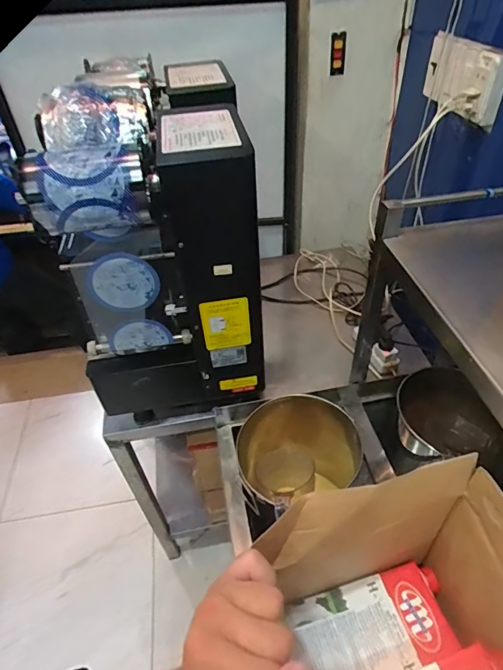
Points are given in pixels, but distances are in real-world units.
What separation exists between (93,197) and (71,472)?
56.65 inches

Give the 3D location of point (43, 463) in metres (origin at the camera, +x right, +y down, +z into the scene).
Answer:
(-0.861, 0.532, 1.730)

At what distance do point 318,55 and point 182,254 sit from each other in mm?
754

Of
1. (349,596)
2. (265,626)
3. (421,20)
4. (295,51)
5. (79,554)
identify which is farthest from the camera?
(79,554)

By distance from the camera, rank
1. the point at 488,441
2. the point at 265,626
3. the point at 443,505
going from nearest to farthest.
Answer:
1. the point at 265,626
2. the point at 443,505
3. the point at 488,441

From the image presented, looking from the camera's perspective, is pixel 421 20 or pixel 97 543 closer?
pixel 421 20

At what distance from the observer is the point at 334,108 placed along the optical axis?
115.0cm

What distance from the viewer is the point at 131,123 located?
2.173 feet

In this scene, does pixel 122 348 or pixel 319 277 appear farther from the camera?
pixel 319 277

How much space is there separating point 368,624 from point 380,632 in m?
0.01

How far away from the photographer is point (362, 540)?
1.197 ft

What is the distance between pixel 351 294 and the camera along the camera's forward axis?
47.00 inches

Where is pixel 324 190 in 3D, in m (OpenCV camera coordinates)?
(0.226, -0.447, 1.288)

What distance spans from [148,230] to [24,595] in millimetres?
1379

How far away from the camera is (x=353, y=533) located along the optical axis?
1.142ft

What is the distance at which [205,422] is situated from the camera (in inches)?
37.26

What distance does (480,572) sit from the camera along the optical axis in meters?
0.37

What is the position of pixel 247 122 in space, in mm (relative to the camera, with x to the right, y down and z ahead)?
(-11, -563, 1105)

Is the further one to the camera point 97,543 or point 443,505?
point 97,543

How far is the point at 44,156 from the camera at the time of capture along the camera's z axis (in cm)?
53.6

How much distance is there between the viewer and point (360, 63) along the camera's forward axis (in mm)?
1084

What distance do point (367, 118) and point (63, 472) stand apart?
5.458 ft

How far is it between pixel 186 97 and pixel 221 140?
345mm
